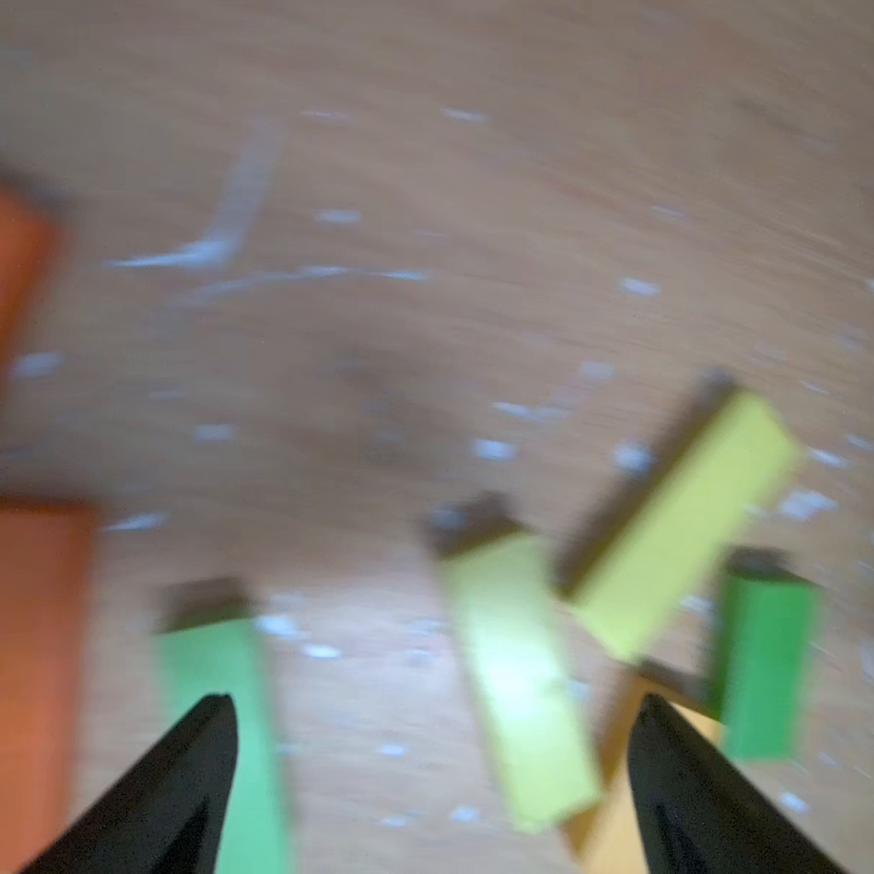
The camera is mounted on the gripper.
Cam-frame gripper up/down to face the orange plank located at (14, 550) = up
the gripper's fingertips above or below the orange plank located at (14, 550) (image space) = below
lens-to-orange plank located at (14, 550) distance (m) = 0.118
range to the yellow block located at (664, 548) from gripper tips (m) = 0.101
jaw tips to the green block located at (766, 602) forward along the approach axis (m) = 0.063
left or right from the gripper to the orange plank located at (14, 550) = left
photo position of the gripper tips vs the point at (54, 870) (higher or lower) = higher
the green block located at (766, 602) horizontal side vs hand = right
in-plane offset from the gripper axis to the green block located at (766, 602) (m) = right: 0.117, then down: 0.032
